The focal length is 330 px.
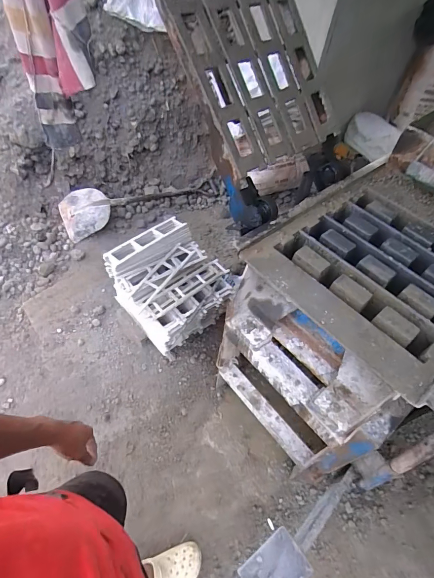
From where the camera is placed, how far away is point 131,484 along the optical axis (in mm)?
1148

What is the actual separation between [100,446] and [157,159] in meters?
1.674

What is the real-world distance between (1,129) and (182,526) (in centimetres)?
200.0

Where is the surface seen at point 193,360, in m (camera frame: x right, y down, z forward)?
(-0.106, 0.321, 1.472)

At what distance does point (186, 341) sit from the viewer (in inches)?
59.57

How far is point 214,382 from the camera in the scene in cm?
137.5

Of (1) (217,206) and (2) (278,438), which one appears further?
(1) (217,206)

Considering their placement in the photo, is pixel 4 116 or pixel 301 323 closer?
pixel 301 323

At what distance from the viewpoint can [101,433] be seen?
1.245 metres

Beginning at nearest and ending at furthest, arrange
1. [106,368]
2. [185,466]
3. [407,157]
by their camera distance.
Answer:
[407,157], [185,466], [106,368]

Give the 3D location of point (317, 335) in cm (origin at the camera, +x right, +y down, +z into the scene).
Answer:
(25.3, 11.7, 83.4)

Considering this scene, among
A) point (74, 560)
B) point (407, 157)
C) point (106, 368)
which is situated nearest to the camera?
point (74, 560)

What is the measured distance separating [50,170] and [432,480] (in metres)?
2.300

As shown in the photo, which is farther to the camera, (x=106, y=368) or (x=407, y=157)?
(x=106, y=368)

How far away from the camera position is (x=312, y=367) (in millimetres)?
850

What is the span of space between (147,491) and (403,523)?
0.900m

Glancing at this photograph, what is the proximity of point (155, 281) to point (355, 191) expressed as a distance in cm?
79.5

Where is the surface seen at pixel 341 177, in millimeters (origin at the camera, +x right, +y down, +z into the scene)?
(354, -316, 953)

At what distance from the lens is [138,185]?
207.1 cm

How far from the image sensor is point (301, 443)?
41.42 inches

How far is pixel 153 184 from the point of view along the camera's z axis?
82.60 inches

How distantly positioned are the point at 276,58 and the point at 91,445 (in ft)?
3.230

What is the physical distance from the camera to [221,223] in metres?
2.051
